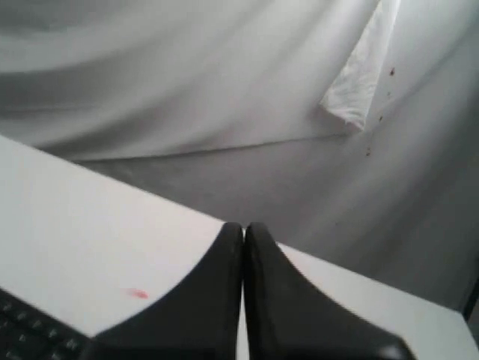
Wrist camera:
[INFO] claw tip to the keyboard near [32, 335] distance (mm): 300
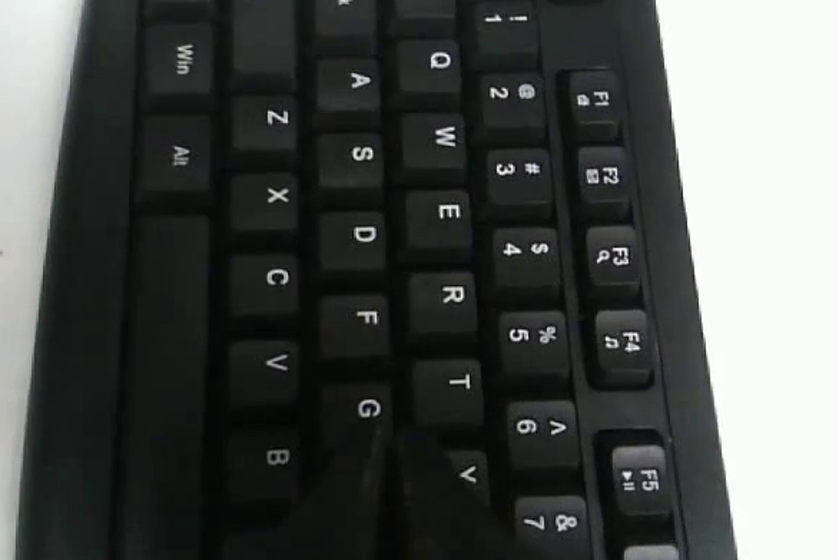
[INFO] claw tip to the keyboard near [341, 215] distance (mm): 66
